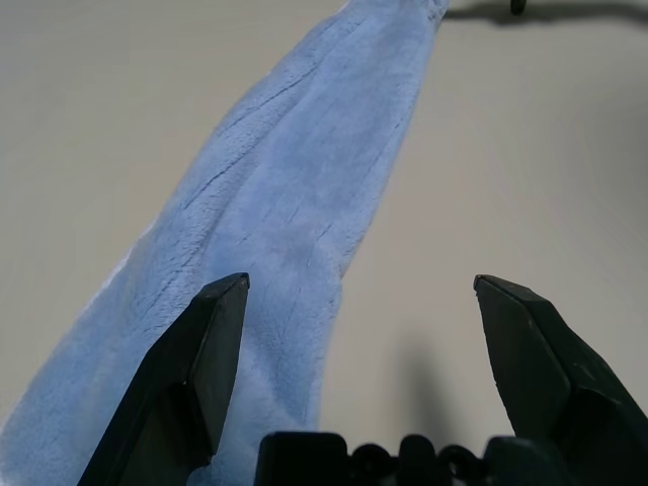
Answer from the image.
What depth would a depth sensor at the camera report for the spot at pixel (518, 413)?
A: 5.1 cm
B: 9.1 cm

B

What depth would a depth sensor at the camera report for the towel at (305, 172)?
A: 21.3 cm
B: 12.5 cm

A

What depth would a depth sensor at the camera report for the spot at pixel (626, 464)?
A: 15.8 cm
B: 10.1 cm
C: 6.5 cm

C

